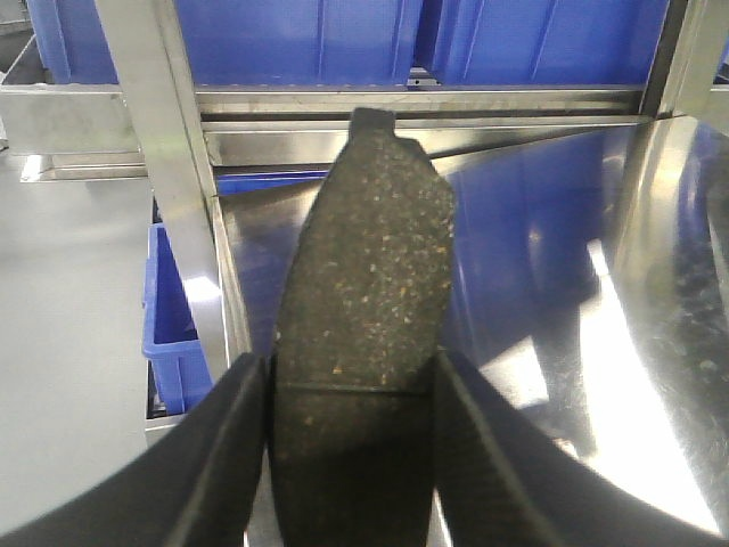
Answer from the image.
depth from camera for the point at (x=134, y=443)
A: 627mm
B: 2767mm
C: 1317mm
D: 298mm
C: 1317mm
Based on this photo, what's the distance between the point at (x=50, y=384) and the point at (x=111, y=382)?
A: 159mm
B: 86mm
A: 159mm
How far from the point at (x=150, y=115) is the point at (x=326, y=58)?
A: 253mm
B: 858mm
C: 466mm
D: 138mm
A: 253mm
